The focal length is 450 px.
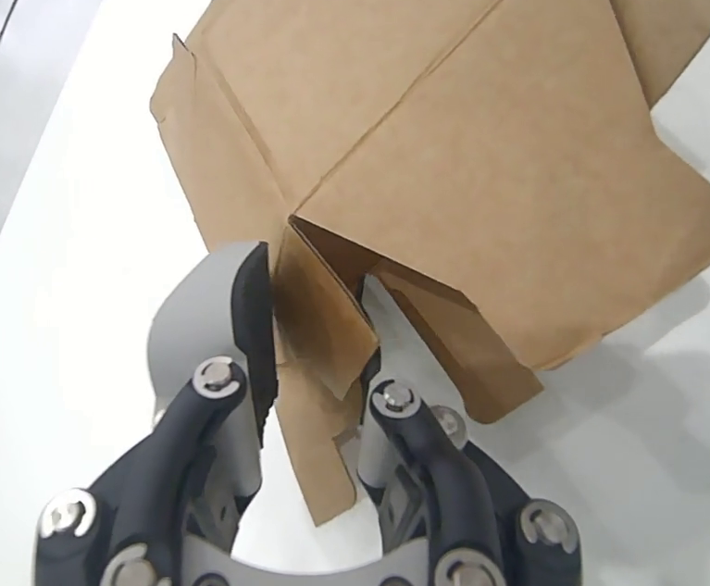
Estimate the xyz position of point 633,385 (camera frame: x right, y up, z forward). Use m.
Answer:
(0.068, -0.023, 0.114)

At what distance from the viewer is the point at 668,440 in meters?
0.108

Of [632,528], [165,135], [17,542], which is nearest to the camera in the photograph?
[632,528]

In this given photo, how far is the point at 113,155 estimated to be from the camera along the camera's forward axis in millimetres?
267

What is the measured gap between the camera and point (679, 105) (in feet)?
0.379

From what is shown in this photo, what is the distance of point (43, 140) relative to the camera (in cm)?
33.4

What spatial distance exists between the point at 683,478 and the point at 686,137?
82mm

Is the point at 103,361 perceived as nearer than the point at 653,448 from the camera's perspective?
No

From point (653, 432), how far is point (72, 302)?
30.1 centimetres

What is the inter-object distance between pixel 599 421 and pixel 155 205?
221 mm

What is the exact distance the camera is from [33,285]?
0.304 meters

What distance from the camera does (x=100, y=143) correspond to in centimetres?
27.9

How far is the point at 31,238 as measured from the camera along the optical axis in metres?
0.318

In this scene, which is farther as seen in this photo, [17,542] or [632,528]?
[17,542]

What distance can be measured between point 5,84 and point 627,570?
3.683 meters

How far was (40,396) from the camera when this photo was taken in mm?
276

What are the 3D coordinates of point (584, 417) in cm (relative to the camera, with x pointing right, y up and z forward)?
(5.8, -3.2, 11.8)

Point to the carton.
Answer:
(457,99)
